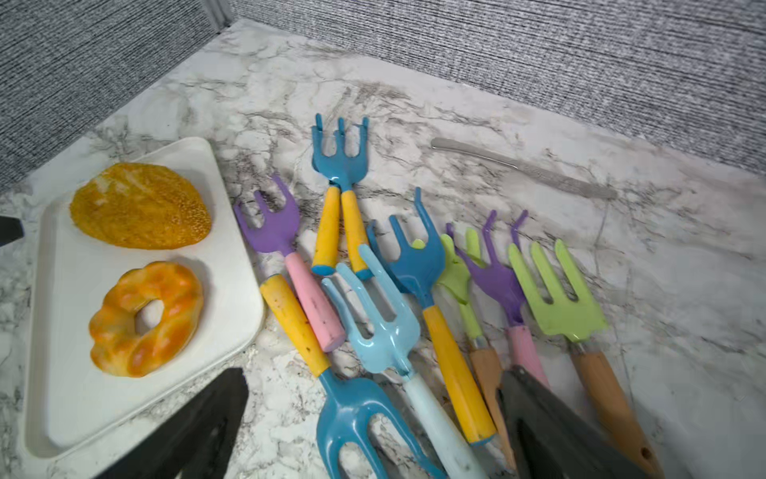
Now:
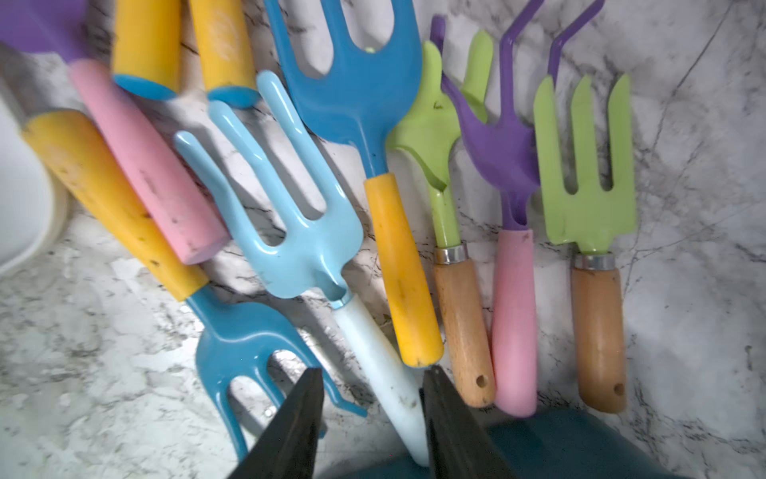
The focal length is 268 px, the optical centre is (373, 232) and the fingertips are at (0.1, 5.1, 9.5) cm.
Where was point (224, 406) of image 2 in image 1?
[334, 469]
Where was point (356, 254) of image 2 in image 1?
[417, 346]
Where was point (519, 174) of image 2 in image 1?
[511, 294]
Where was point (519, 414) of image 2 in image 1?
out of view
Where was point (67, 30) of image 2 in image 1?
[287, 242]
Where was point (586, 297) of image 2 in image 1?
[586, 373]
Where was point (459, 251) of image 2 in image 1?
[483, 341]
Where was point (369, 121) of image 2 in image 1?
[421, 278]
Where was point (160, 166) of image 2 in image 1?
[319, 297]
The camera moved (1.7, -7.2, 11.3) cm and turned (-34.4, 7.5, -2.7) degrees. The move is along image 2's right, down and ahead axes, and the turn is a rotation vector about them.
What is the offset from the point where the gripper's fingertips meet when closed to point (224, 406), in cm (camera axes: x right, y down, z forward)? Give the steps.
In image 1: (334, 469)
Lens distortion: small
Without the rotation = (334, 469) rotated by (34.4, -7.5, 2.7) degrees = (305, 266)
Disparity in y = 266 - 406 = -140 px
Pixels from centre = 266 - 232 = 34 px
Depth = (focal length · move down - pixels from centre · move ahead) / disparity = (268 · (-7.2) - 34 · 11.3) / (-140) = (-1929.6 - 384.2) / (-140) = -2313.8 / (-140) = 16.5 cm
Right of the camera ≈ -9.1 cm
Down from the camera ≈ 10.0 cm
From the fingertips = (right, down, depth) - fingertips = (-9.1, 10.0, 16.5) - (0.1, 5.1, 9.5) = (-9.2, 4.9, 7.0) cm
Would the fingertips close on that exact spot? no
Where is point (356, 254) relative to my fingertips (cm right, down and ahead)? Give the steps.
In image 1: (417, 346)
Lens distortion: small, but non-square pixels can throw off triangulation
Depth ≈ 15.7 cm
Right of the camera = (x - centre x) · depth / focal length = (356 - 373) · 15.7 / 268 = -1.0 cm
Down from the camera = (y - centre y) · depth / focal length = (254 - 232) · 15.7 / 268 = 1.3 cm
From the fingertips = (right, down, depth) - fingertips = (-1.0, 1.3, 15.7) - (0.1, 5.1, 9.5) = (-1.1, -3.8, 6.2) cm
Would the fingertips close on that exact spot? no
